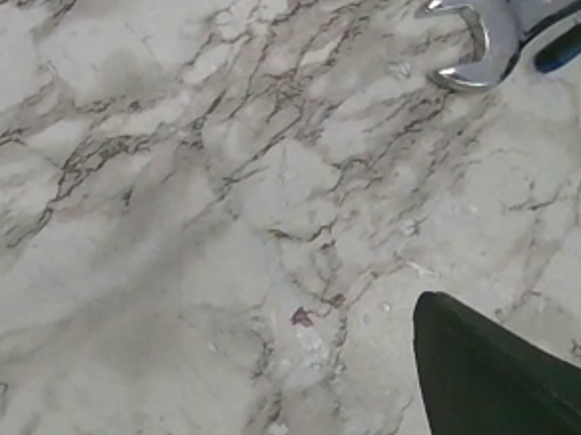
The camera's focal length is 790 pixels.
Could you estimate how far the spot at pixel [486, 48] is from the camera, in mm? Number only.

353

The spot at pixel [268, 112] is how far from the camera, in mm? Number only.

321

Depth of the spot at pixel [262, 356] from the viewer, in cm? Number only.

31.3

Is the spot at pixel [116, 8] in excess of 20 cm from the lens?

yep

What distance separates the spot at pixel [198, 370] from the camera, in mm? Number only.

303

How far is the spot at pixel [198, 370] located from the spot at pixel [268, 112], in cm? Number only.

10.7

